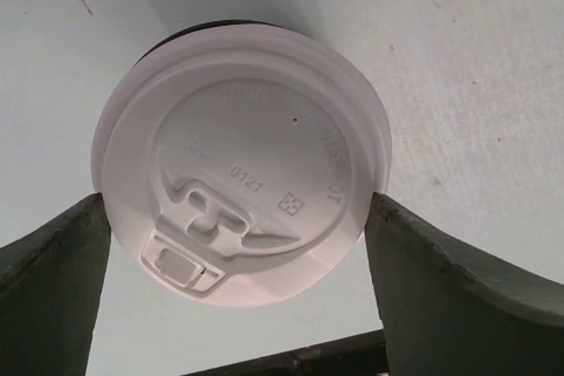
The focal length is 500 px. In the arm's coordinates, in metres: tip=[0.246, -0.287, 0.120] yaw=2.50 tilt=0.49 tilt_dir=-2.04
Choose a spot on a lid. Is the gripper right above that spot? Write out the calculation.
Lid: at (242, 138)
Going straight down, the gripper lands at: (238, 206)
Gap right in the picture ≈ 0.002 m
Gap up in the picture ≈ 0.021 m
Picture right, in the arm's axes = (cos(yaw), sin(yaw)) = (cos(2.50), sin(2.50)) = (-0.801, 0.598)
Picture up, in the arm's axes = (-sin(yaw), cos(yaw)) = (-0.598, -0.801)
Move = gap right * picture right + gap up * picture up = 0.002 * (-0.801, 0.598) + 0.021 * (-0.598, -0.801) = (-0.014, -0.016) m
New position = tip + move = (0.246, -0.287) + (-0.014, -0.016) = (0.232, -0.303) m
Length of the move = sqrt((-0.014)^2 + (-0.016)^2) = 0.021 m
Lined up (within 0.02 m)? 0.021 >= 0.02, so no
